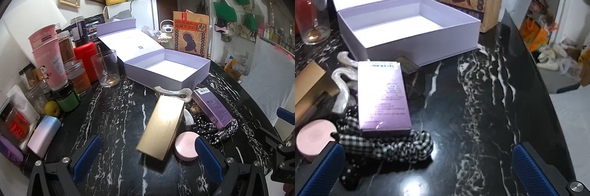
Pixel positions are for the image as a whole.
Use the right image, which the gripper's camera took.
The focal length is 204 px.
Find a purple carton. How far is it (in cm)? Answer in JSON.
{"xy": [383, 98], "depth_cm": 20.2}
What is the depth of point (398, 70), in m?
0.233
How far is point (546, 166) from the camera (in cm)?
7.8
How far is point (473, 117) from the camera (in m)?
0.247
